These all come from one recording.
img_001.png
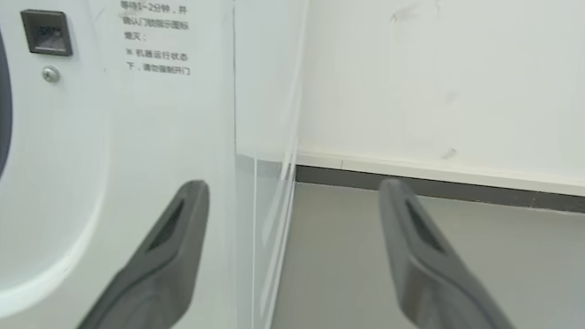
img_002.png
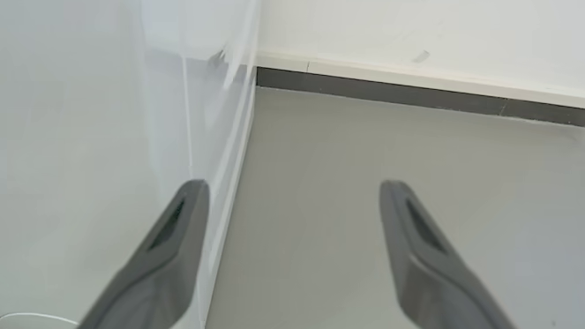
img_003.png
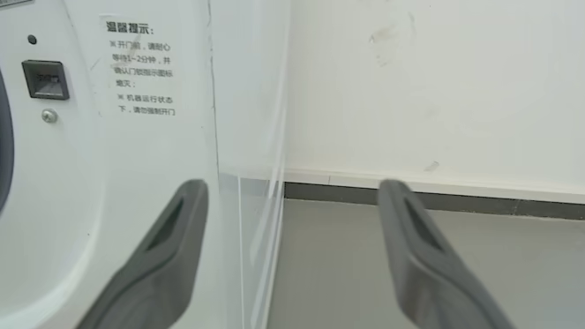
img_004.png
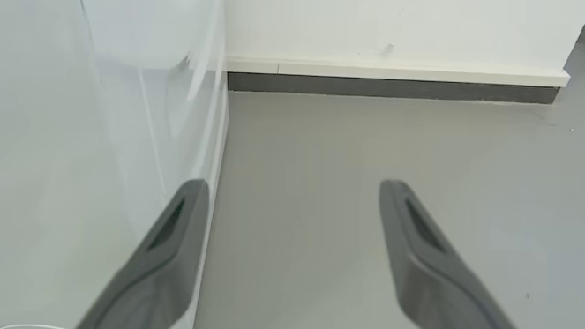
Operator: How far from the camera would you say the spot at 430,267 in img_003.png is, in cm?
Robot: Approximately 8.4 centimeters
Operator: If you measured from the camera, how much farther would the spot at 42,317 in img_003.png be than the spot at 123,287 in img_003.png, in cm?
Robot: Approximately 24.7 centimeters
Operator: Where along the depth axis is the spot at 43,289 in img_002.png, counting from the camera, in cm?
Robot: Approximately 32.8 centimeters
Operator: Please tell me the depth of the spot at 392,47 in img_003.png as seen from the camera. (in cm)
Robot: Approximately 81.1 centimeters
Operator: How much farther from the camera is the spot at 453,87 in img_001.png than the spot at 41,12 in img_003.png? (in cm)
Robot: 59.4 centimeters
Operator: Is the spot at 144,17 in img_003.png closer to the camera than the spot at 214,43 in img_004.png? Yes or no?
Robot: Yes
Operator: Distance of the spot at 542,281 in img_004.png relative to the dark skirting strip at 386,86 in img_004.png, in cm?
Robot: Approximately 47.4 centimeters
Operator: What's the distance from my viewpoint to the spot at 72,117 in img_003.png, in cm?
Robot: Approximately 25.5 centimeters
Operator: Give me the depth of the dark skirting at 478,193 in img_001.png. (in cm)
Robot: Approximately 92.0 centimeters
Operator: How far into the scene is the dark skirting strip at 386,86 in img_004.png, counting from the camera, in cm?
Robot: Approximately 91.0 centimeters
